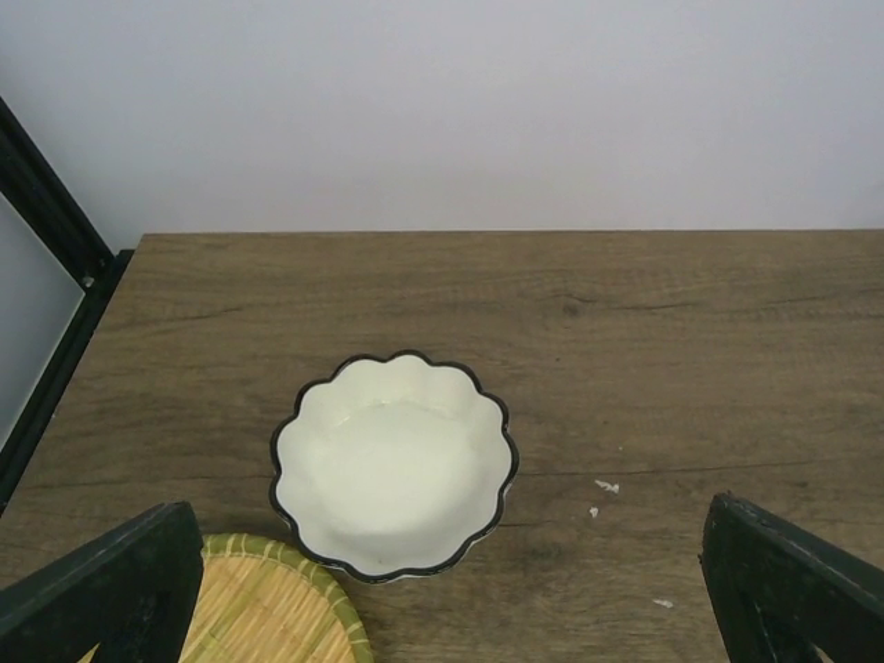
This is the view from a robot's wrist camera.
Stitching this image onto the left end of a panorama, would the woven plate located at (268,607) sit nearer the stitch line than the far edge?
no

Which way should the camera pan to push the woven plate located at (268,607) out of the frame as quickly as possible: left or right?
right

